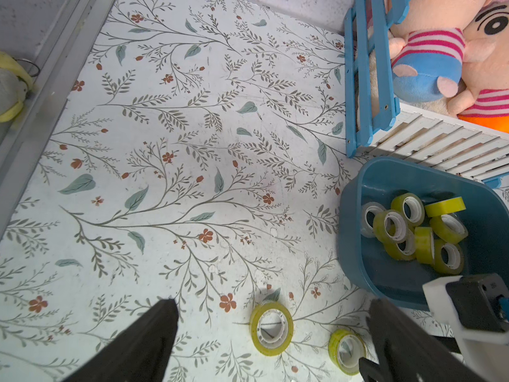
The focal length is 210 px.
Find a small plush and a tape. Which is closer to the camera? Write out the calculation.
Small plush: at (500, 102), depth ≈ 30.4 cm
Tape: at (271, 324), depth ≈ 24.9 cm
Depths: 24.9 < 30.4
Closer: tape
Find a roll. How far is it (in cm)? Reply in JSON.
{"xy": [449, 228], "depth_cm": 32.8}
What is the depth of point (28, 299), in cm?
20.3
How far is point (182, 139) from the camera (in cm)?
28.1
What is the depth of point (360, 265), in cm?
22.9
